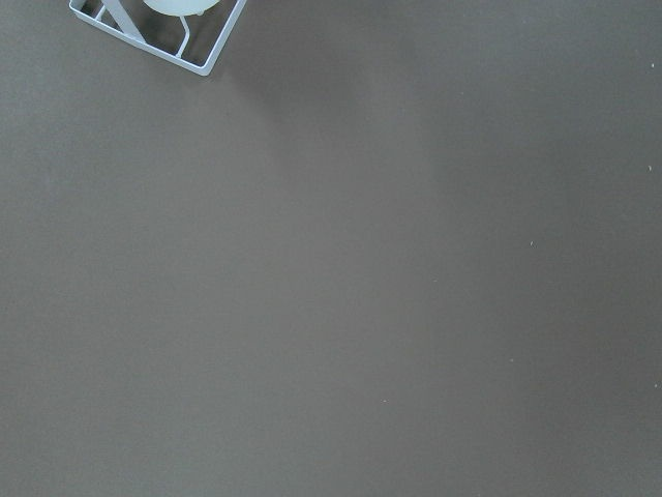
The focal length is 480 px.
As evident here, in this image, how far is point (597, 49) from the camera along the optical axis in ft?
1.435

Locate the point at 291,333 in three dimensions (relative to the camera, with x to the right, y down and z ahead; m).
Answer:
(-0.034, 0.069, 0.403)

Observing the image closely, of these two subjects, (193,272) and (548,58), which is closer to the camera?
(193,272)

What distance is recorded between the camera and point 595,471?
0.397 meters

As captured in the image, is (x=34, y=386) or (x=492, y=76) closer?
(x=34, y=386)

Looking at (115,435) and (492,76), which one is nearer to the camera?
(115,435)

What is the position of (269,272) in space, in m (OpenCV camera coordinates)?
(-0.053, 0.018, 0.408)

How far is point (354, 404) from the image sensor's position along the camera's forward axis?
0.398 m

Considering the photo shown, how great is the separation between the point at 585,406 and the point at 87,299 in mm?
427

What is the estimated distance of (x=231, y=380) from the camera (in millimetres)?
398

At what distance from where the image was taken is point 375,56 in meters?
0.431

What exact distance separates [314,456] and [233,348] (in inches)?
4.34

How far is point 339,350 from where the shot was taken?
40.2 centimetres

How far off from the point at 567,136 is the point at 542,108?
3.3 centimetres

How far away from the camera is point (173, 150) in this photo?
0.418m

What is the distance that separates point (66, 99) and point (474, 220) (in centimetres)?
37.1

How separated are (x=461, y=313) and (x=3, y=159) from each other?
41.5 centimetres

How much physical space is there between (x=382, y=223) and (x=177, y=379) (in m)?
0.215

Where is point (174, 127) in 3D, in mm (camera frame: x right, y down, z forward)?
(-137, -108, 420)

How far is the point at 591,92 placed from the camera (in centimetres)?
43.3

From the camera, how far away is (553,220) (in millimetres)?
419
